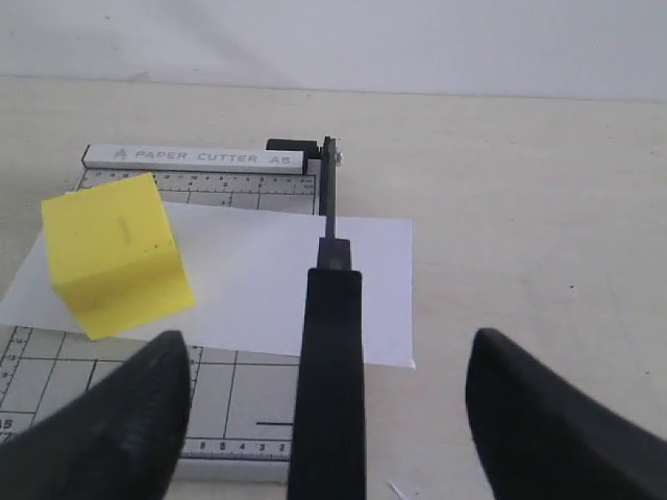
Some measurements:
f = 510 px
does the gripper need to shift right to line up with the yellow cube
no

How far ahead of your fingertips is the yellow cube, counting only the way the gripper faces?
About 0.141 m.

